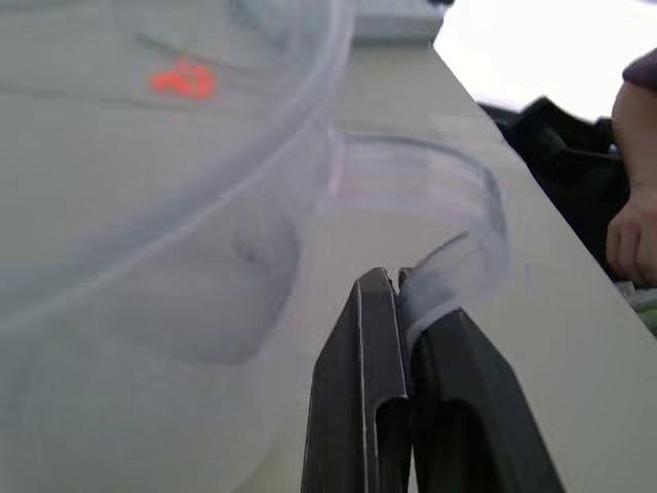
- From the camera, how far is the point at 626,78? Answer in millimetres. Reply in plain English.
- The camera is 614 mm from the point at 626,78.
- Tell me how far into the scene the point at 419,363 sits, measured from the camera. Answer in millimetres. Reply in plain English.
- I'd say 65 mm.
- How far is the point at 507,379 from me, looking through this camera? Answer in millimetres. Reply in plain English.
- Close to 62 mm.
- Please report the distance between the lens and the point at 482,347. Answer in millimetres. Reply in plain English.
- Roughly 65 mm.
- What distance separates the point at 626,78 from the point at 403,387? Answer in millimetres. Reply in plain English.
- About 762 mm, straight-line.
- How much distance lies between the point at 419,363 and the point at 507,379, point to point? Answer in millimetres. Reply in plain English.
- About 13 mm apart.
